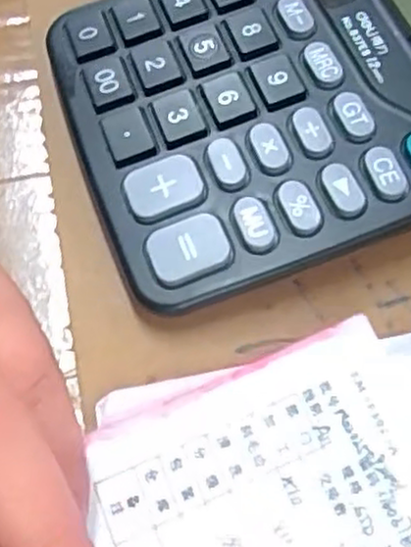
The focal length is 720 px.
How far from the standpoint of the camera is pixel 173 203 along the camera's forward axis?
21.6cm

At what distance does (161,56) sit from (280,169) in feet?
0.185

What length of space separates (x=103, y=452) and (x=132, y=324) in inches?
1.45

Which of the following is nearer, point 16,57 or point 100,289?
point 100,289

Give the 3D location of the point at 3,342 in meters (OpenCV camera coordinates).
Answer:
(-0.045, 0.015, 0.166)

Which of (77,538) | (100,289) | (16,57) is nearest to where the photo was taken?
(77,538)

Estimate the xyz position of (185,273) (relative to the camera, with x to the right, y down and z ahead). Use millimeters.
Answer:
(-6, 0, 208)

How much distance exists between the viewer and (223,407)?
0.208 metres

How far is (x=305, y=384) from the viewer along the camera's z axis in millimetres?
212

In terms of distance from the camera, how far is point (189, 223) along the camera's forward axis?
21.2 cm

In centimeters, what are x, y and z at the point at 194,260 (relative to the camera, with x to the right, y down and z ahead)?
(-0.3, -0.4, 20.8)

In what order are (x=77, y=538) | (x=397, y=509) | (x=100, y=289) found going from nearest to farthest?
(x=77, y=538), (x=397, y=509), (x=100, y=289)

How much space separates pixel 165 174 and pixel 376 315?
7.7 centimetres

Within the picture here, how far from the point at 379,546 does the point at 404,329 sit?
2.36 inches

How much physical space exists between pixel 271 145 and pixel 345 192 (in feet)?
0.088

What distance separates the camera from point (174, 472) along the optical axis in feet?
0.661

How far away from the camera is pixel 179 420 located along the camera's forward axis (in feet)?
0.674

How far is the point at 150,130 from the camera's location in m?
0.223

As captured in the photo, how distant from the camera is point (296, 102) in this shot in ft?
0.738

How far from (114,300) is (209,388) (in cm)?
3.8

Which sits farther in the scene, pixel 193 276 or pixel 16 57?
pixel 16 57

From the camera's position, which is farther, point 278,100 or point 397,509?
point 278,100

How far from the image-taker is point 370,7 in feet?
0.767
